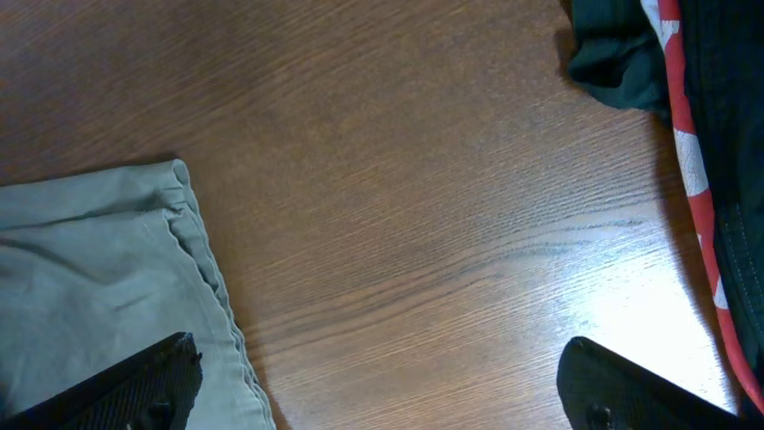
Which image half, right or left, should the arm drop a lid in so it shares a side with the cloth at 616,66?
right

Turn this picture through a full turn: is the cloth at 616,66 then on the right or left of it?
right

